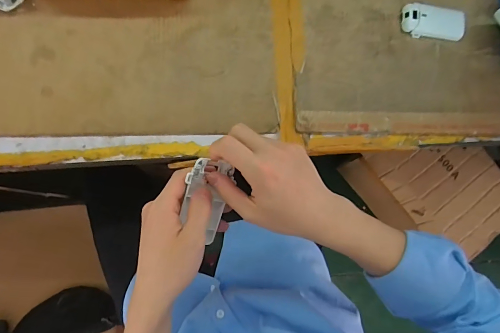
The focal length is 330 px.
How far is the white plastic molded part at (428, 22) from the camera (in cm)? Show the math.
Edges: (400, 19), (465, 24)
Real span ≈ 9.4 cm
Span in pixels = √((465 − 400)² + (24 − 19)²) = 65 px
Depth = focal length × real span ÷ span in pixels = 330 × 9.4 ÷ 65 = 47.7 cm
